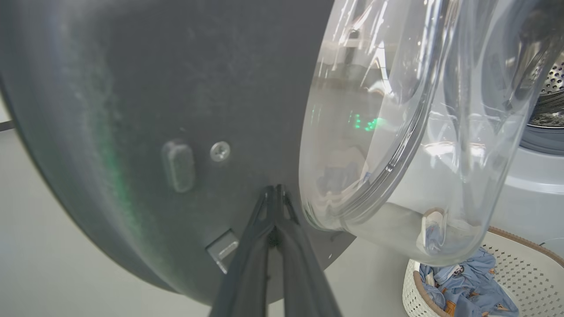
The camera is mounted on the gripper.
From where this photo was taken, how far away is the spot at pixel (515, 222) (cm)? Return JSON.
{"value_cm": 43.7}
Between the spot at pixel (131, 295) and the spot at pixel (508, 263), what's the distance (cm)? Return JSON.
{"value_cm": 79.4}
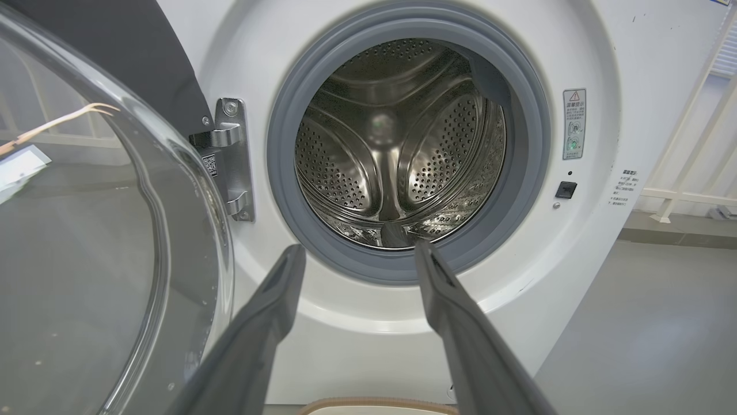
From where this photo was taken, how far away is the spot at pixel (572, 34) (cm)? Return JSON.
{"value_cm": 26.4}
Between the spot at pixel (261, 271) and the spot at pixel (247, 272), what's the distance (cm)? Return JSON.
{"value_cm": 1.7}
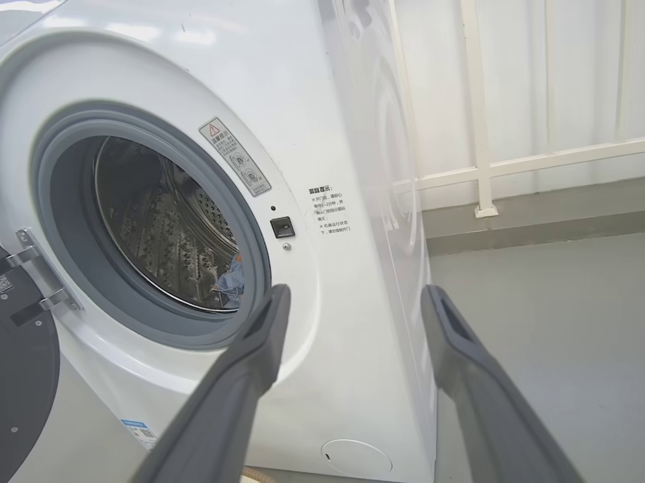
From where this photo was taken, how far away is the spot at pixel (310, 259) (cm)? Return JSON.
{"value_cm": 34.6}
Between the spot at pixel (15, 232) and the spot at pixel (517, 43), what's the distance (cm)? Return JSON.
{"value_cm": 113.9}
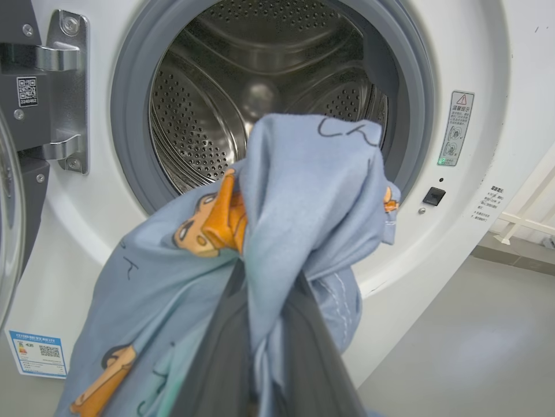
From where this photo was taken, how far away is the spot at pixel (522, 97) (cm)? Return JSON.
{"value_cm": 26.6}
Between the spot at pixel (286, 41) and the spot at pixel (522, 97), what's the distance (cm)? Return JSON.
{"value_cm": 36.5}
